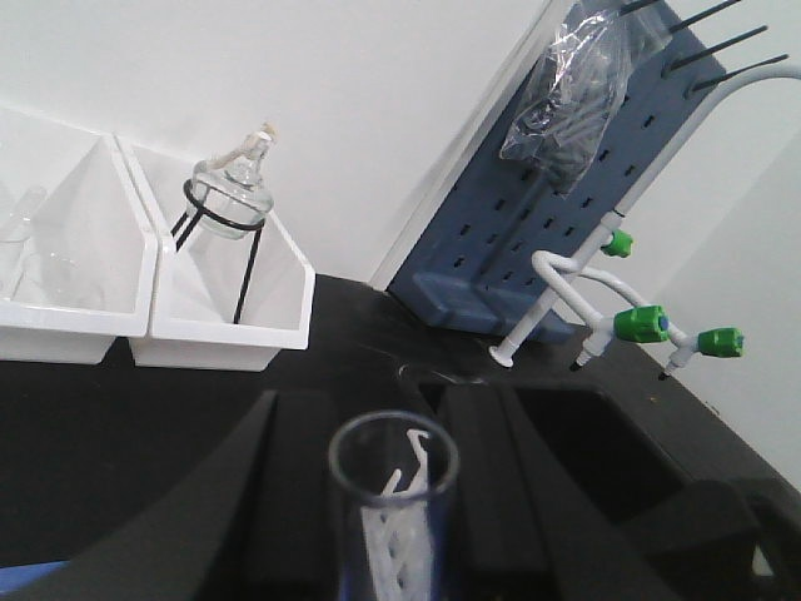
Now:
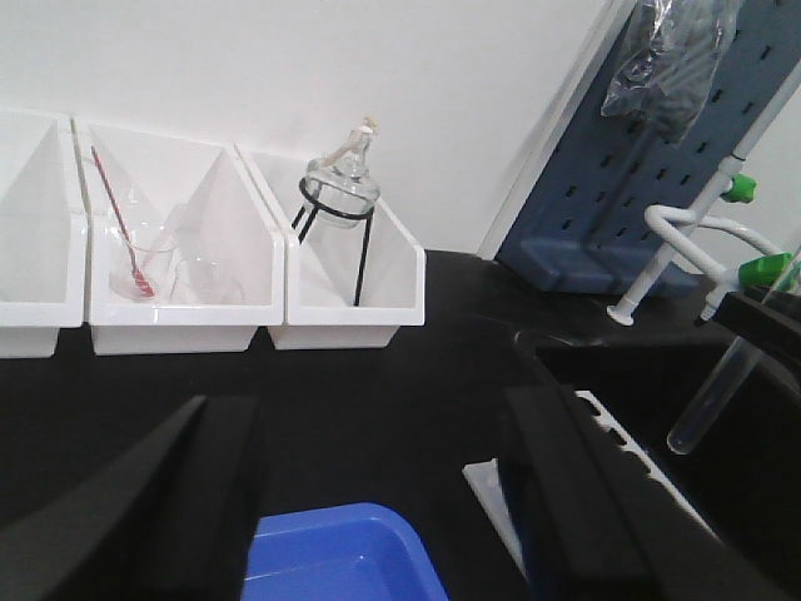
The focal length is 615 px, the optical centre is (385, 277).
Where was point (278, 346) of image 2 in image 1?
[138, 361]
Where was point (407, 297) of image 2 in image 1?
[291, 318]
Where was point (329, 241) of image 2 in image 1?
[213, 252]
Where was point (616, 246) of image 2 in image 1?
[502, 288]
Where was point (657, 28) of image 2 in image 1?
[557, 81]
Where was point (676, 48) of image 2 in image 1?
[572, 103]
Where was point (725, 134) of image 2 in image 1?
[608, 192]
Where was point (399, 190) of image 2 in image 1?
[295, 209]
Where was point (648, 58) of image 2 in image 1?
[547, 108]
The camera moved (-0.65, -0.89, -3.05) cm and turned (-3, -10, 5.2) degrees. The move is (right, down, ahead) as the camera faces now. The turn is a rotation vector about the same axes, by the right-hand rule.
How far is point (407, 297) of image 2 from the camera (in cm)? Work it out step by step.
Same point in image 1: (291, 318)
Lens distortion: small
Corrected for the turn = (291, 318) rotated by (3, 10, -5.2) degrees = (402, 289)
Parallax in y = 289 - 297 = -8 px, too small to triangulate
Depth by eye ≈ 63.9 cm
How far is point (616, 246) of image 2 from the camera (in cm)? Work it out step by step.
Same point in image 1: (502, 288)
Lens distortion: small
Corrected for the turn = (502, 288) rotated by (3, 10, -5.2) degrees = (617, 239)
Parallax in y = 239 - 246 = -7 px, too small to triangulate
Depth by eye ≈ 107.3 cm
